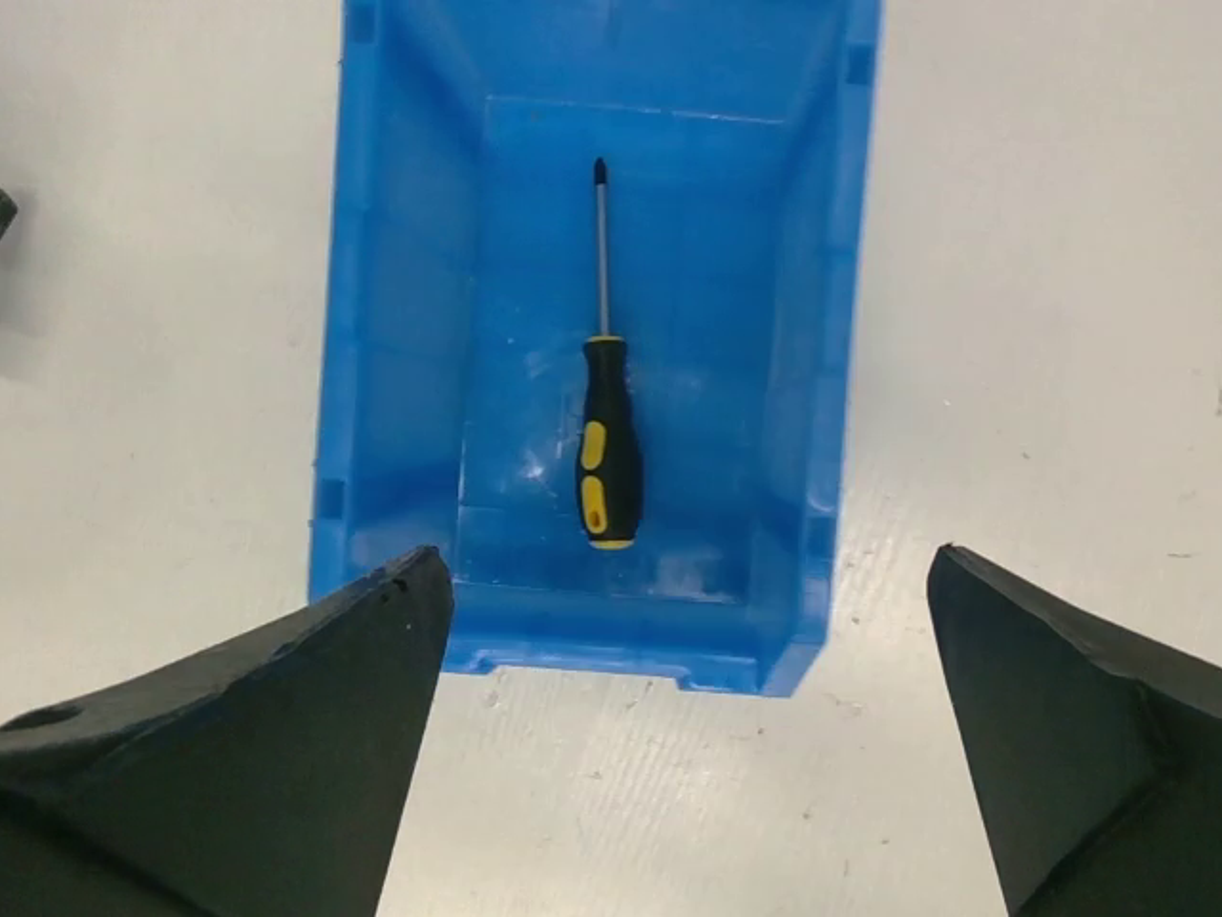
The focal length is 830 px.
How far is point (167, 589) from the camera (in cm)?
33.8
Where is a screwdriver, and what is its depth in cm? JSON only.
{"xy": [608, 440], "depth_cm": 32.5}
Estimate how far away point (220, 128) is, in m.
0.329
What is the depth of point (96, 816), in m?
0.062
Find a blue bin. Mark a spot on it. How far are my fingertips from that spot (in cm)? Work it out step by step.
Where the fingertips would meet: pixel (692, 564), depth ≈ 14.9 cm
Blue bin: pixel (388, 344), depth ≈ 25.8 cm
Ahead = object depth - fingertip depth = 25.8 - 14.9 = 10.9 cm
Right of the fingertips ≈ -9.6 cm
Down from the fingertips ≈ -5.6 cm
Straight-line distance = sqrt(ahead^2 + right^2 + down^2) = sqrt(10.9^2 + (-9.6)^2 + (-5.6)^2) = 15.6 cm
